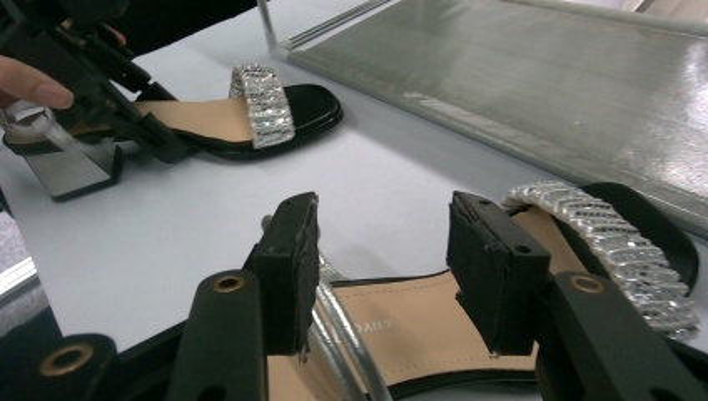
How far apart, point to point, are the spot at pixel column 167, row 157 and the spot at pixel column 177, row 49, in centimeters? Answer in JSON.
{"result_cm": 25.0}

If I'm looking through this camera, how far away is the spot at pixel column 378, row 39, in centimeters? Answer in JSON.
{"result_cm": 40.5}

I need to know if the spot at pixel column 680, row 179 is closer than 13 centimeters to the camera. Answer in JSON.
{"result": false}

